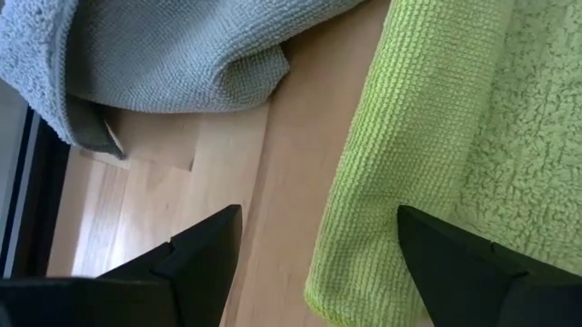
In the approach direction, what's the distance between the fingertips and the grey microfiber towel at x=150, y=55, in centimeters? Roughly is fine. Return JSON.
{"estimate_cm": 5}
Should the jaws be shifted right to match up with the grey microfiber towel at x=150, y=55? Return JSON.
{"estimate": false}
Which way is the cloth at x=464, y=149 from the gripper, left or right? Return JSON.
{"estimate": "right"}
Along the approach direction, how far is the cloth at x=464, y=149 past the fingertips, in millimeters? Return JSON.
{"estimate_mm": 6}
